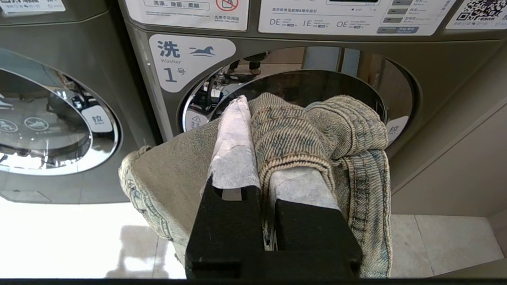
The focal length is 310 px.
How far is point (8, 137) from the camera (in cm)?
79.2
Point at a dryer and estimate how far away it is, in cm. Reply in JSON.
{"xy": [395, 17], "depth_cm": 45.2}
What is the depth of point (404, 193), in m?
1.025
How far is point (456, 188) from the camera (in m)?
0.987
